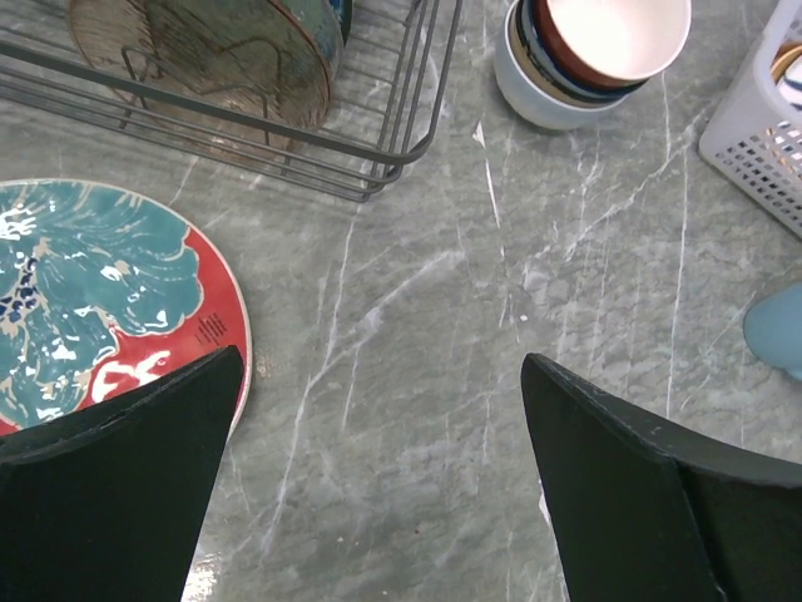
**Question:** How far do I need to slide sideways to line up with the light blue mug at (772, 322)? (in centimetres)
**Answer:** Right: 31.9 cm.

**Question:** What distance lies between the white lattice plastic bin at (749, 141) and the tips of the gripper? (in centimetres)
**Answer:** 44.0 cm.

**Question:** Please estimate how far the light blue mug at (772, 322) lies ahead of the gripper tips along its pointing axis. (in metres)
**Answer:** 0.171 m.

